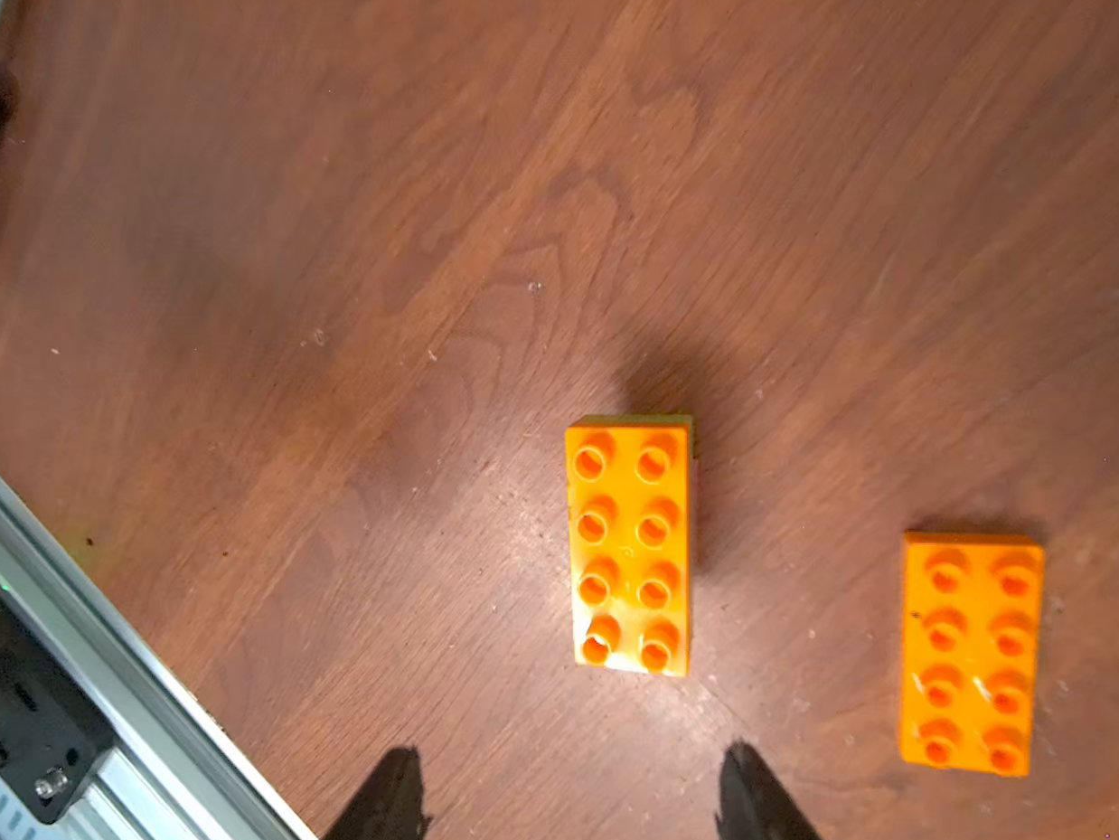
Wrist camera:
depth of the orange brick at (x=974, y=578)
It's roughly 16.5cm from the lens.
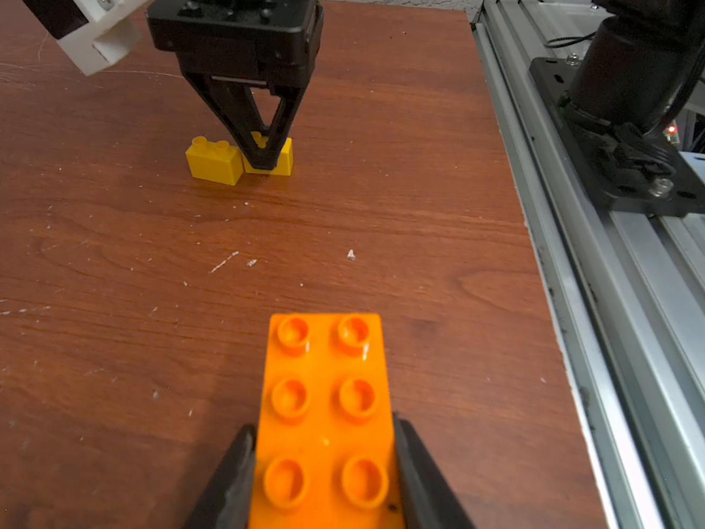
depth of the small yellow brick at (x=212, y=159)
It's roughly 22.6cm from the lens.
